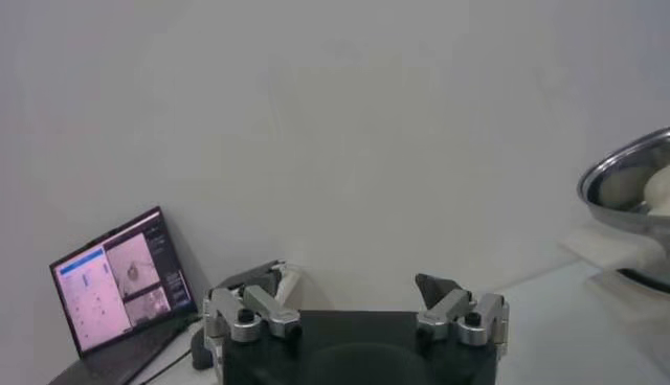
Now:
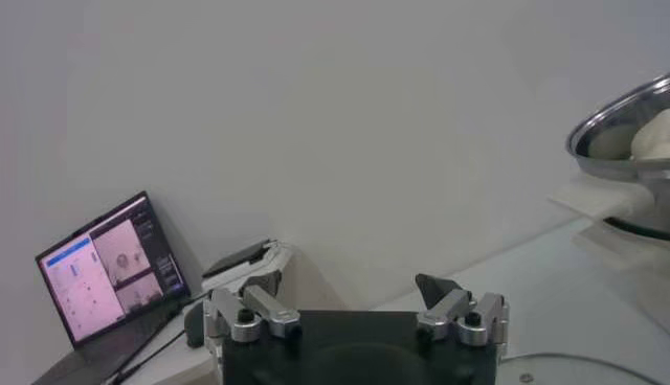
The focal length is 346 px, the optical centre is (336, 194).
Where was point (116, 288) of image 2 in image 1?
[125, 300]
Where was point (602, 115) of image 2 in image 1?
[613, 160]
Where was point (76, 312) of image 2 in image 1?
[85, 322]
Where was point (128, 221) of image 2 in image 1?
[141, 235]
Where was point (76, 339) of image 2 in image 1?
[83, 349]
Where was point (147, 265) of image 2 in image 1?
[156, 279]
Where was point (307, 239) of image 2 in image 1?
[315, 262]
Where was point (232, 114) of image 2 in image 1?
[249, 137]
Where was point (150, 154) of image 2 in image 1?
[167, 171]
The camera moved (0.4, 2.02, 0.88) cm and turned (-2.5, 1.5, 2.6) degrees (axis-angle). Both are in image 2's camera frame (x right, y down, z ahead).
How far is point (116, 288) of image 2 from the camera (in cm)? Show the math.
In image 1: (125, 300)
Lens distortion: small
Without the rotation = (125, 300) rotated by (2.5, -1.5, -2.6) degrees = (120, 295)
Shift in y = 295 − 288 = 7 px, too small to triangulate
Depth ≈ 78.0 cm
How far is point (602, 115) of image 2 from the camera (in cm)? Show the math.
In image 1: (613, 160)
Lens distortion: small
Without the rotation = (613, 160) rotated by (2.5, -1.5, -2.6) degrees = (598, 133)
Shift in y = 133 − 115 = 18 px
Pixels from centre = 133 − 194 = -61 px
Depth = (focal length × move down − pixels from centre × move ahead) / shift = (346 × 2.02 − (-61) × 0.88) / 18 = (698.92 − (-53.68)) / 18 = 752.6 / 18 = 41.8 cm
